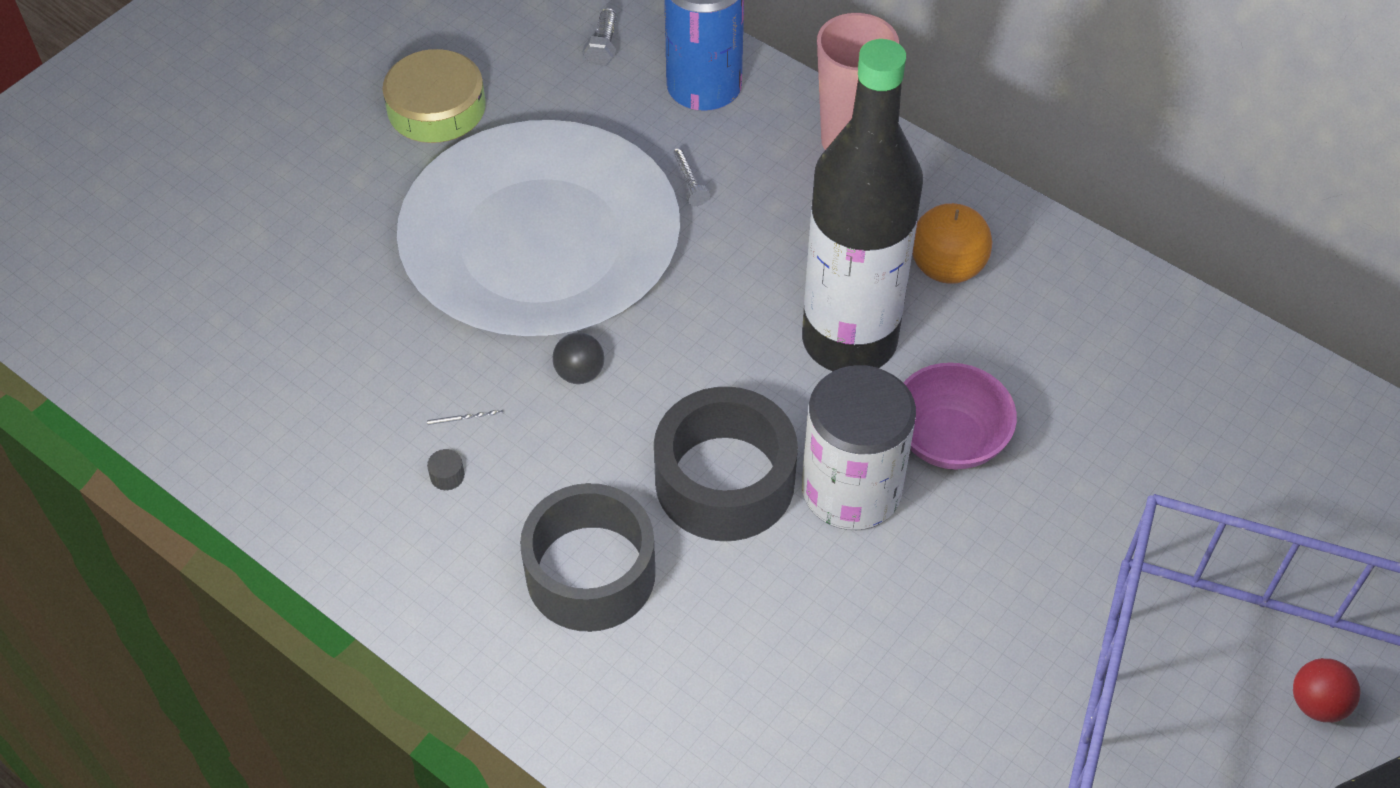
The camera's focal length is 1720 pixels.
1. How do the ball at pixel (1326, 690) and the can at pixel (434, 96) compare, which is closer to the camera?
ball
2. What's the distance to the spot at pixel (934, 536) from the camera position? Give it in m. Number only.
1.25
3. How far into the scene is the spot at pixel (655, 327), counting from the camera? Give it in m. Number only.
1.36
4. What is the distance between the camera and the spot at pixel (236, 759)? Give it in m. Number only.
0.84
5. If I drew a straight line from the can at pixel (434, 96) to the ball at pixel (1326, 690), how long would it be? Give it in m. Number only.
0.84
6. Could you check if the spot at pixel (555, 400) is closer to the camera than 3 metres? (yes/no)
Yes.
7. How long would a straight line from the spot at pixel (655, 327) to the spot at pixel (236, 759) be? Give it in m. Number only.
0.60
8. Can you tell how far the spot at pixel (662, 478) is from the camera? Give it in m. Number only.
1.22
